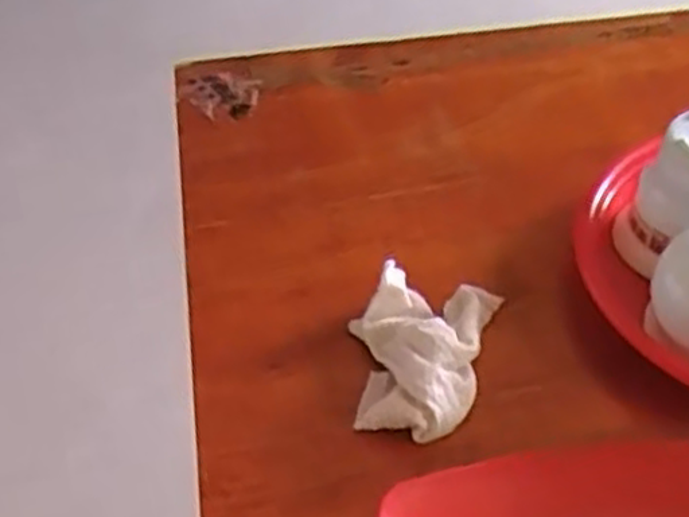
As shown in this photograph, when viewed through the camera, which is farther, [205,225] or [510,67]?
[510,67]

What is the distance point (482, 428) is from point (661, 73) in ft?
1.21

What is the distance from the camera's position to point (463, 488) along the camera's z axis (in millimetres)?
419

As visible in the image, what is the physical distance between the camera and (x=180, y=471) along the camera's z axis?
3.320 ft

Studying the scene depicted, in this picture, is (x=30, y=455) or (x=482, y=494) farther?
(x=30, y=455)

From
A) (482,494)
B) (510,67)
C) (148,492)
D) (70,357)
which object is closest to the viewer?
(482,494)

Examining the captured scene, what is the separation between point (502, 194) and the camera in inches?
23.63

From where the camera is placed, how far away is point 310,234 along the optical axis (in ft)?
1.90

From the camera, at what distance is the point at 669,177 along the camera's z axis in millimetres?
520

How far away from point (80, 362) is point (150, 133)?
663 millimetres

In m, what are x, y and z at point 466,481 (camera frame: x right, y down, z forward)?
(0.056, 0.102, 0.422)

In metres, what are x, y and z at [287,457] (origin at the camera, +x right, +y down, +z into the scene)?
(-0.029, 0.099, 0.461)

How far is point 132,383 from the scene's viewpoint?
1.09 meters

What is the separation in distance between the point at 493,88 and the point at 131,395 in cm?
60.1

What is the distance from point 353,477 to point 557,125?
325 millimetres

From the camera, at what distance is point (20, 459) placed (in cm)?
106.6

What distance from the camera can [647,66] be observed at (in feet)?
2.35

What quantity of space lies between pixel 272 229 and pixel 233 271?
0.04m

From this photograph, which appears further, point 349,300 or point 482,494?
point 349,300

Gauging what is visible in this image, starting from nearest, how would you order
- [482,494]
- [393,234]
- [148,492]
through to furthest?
[482,494] < [393,234] < [148,492]

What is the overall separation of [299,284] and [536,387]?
0.15m

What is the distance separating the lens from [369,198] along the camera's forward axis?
0.60 meters

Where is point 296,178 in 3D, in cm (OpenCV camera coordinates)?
(-3.1, -5.3, 61.8)
